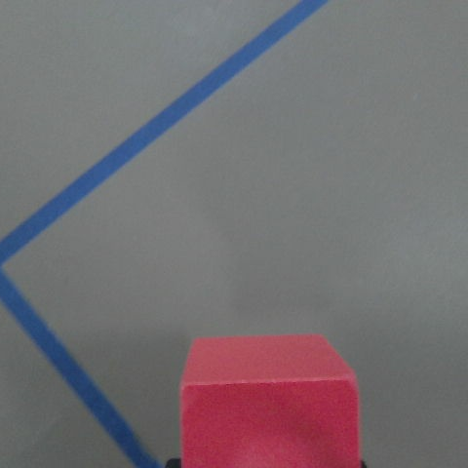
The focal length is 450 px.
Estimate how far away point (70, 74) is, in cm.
24.8
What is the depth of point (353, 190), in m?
0.25
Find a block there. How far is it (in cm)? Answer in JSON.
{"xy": [269, 402], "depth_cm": 12.7}
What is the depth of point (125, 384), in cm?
23.0
